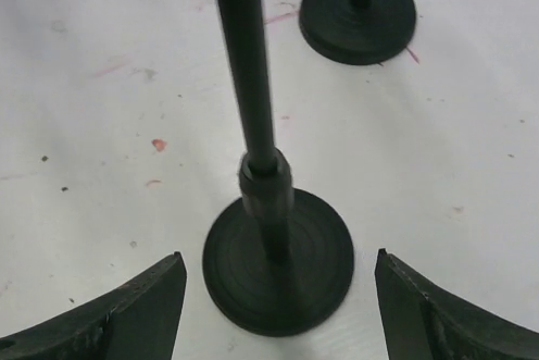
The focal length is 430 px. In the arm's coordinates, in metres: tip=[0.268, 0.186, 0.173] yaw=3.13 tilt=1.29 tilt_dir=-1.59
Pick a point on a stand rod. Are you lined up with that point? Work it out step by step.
Stand rod: pixel (240, 10)
Where the gripper would land if lowered straight down: (284, 328)
Gap right in the picture ≈ -0.008 m
Gap up in the picture ≈ 0.038 m
Picture right, in the arm's axes = (cos(yaw), sin(yaw)) = (cos(3.13), sin(3.13)) = (-1.000, 0.012)
Picture up, in the arm's axes = (-sin(yaw), cos(yaw)) = (-0.012, -1.000)
Move = gap right × picture right + gap up × picture up = -0.008 × (-1.000, 0.012) + 0.038 × (-0.012, -1.000) = (0.008, -0.038) m
New position = tip + move = (0.268, 0.186) + (0.008, -0.038) = (0.276, 0.148) m
Distance to move = √(0.008² + (-0.038)²) = 0.039 m
Lined up (within 0.02 m)? 0.039 ≥ 0.02, so no
